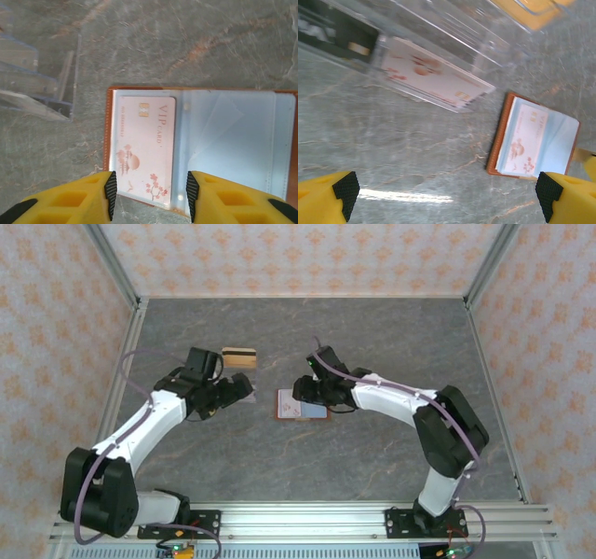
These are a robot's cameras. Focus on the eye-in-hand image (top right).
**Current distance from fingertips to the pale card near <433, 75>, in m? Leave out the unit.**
0.087

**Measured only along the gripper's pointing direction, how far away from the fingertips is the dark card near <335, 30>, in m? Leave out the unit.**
0.061

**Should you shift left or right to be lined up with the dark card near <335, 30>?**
left

